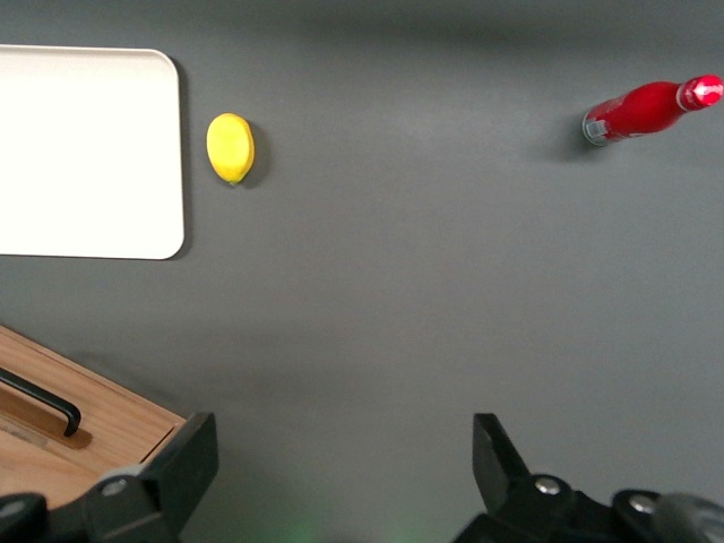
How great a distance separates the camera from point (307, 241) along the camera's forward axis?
59.8 centimetres

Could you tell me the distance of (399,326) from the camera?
618mm

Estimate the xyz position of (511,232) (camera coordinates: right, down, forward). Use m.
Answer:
(0.198, -0.054, 0.595)

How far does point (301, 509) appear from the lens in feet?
2.183

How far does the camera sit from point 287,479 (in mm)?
657

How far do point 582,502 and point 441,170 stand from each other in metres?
0.523

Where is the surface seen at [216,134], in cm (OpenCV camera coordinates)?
(-18.7, -17.2, 54.0)

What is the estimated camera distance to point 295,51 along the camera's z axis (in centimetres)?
55.8

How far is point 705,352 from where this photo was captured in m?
0.624

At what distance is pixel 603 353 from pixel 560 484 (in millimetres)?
612

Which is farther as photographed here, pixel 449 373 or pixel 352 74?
pixel 449 373

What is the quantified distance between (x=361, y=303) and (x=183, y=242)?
0.259 m

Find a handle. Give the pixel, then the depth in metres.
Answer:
[49,397], 0.498 metres

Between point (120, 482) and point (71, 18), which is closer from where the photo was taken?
point (120, 482)

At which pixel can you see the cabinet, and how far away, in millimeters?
(72, 440), 505 millimeters

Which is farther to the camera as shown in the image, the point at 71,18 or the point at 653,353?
the point at 653,353

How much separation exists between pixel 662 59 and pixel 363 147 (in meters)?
0.403

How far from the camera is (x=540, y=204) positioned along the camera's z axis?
23.20 inches

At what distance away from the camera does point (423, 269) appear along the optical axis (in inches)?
23.79
